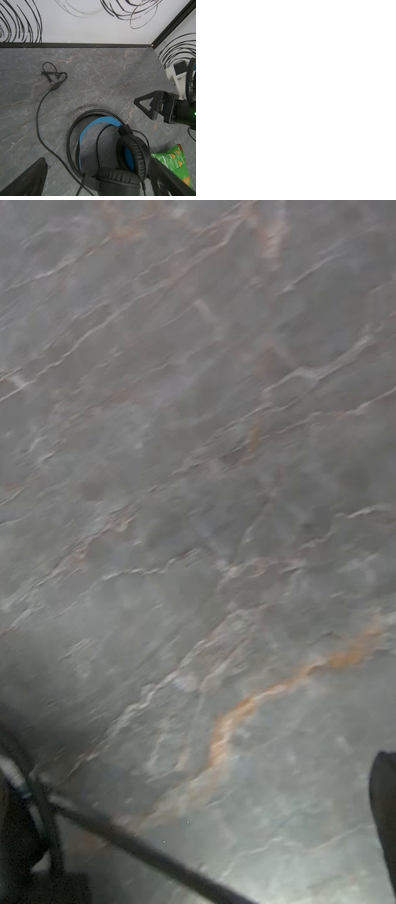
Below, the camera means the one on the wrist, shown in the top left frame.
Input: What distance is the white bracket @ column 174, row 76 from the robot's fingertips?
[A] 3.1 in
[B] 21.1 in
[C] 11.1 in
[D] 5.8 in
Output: C
